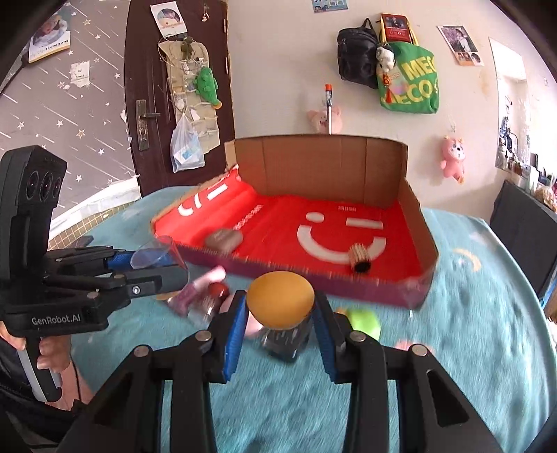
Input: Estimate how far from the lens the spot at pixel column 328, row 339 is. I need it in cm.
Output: 7.7 centimetres, roughly.
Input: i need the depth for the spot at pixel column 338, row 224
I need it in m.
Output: 0.347 metres, roughly.
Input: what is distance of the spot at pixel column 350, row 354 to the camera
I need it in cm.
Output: 6.8 centimetres, roughly.
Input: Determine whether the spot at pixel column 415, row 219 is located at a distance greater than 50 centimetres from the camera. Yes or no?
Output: No
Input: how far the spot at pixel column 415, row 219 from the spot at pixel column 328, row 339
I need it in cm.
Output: Around 22.8 centimetres.
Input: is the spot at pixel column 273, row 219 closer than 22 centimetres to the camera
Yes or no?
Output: No
